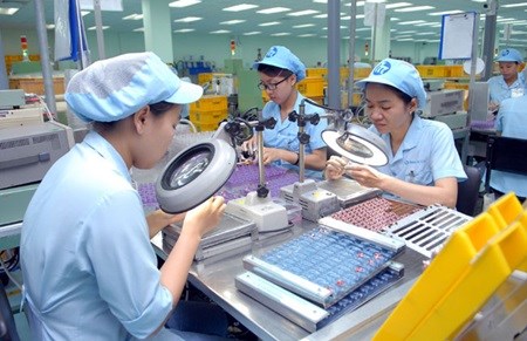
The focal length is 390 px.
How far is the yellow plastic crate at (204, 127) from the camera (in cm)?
508.2
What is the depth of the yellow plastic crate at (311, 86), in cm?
491.8
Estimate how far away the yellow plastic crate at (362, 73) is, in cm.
615.8
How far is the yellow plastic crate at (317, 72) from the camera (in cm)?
621.5
